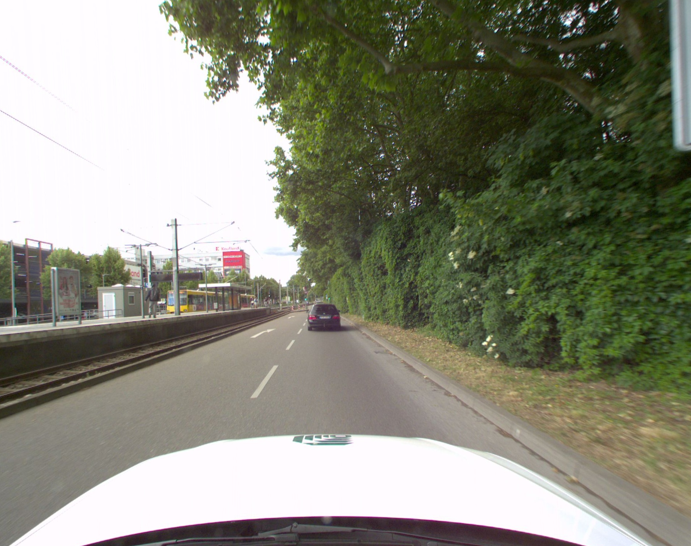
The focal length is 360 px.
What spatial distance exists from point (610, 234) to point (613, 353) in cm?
173

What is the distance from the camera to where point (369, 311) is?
2182 cm

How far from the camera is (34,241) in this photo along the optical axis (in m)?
48.6

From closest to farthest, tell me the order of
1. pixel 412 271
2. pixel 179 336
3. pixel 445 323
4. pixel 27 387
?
pixel 27 387
pixel 445 323
pixel 412 271
pixel 179 336

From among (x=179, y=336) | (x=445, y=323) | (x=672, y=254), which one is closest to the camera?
(x=672, y=254)

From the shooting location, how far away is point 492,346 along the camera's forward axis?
24.3 feet

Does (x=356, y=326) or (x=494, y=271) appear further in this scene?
(x=356, y=326)

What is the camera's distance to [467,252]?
7.45 meters

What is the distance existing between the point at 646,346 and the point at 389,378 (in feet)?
12.8

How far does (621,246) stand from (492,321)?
7.41 ft

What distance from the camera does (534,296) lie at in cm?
634

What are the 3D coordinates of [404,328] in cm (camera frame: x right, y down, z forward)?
(243, 234, 1512)

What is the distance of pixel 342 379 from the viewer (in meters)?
6.84

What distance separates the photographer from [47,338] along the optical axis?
9.50 m

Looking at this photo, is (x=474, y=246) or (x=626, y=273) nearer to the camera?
(x=626, y=273)

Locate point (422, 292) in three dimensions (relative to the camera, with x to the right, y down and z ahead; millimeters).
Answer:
(2912, 769, 14003)

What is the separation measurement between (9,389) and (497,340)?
10.3m

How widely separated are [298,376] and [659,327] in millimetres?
5724

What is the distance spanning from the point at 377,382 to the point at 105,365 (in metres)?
8.53

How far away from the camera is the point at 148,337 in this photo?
54.1 ft

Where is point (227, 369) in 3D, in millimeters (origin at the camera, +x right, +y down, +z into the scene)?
(-2769, 2218, 7977)

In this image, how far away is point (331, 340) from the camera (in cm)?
1412

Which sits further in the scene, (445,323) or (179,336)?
(179,336)
